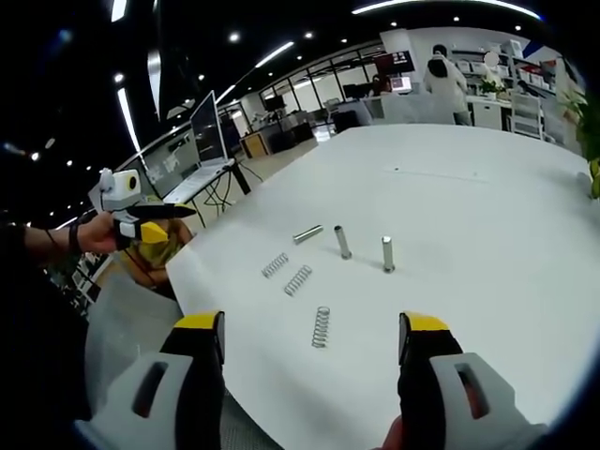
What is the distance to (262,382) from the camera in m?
0.18

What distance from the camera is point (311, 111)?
4.98 metres

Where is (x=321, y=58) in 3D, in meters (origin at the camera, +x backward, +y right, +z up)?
(-4.219, 0.370, 5.000)

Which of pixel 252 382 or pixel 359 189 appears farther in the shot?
pixel 359 189

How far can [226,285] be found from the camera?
0.35m

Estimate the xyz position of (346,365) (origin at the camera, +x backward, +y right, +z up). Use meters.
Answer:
(-0.177, 0.041, -0.148)

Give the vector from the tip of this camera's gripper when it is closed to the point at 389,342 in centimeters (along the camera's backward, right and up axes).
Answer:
(-5.5, 8.6, -6.4)

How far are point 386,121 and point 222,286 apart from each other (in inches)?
47.26

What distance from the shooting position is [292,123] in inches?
184.60

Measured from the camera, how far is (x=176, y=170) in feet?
14.83

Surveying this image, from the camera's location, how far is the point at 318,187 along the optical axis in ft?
1.80

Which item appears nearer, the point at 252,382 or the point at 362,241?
the point at 252,382

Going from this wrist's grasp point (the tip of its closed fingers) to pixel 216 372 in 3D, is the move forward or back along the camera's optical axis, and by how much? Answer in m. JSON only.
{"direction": "back", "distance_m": 0.070}

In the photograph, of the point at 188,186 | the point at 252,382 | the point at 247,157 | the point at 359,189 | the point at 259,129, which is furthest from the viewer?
the point at 247,157

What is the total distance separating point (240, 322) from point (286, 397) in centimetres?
14.1

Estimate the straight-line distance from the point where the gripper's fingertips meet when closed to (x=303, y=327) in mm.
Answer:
127

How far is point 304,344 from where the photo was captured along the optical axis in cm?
21.4

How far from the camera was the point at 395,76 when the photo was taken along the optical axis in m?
2.18

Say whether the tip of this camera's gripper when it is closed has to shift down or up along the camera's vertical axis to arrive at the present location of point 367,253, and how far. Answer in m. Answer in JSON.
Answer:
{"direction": "up", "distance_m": 0.024}

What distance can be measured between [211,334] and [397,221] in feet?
1.09

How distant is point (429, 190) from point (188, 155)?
5967 millimetres

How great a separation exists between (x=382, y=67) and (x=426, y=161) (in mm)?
3051

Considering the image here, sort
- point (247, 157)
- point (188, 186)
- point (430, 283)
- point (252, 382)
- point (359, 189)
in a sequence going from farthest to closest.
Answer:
1. point (247, 157)
2. point (188, 186)
3. point (359, 189)
4. point (430, 283)
5. point (252, 382)

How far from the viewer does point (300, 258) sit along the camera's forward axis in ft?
1.12

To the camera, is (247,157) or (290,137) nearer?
(290,137)

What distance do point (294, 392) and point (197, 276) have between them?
0.35 metres

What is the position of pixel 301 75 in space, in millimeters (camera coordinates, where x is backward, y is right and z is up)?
(-4584, -208, 4541)
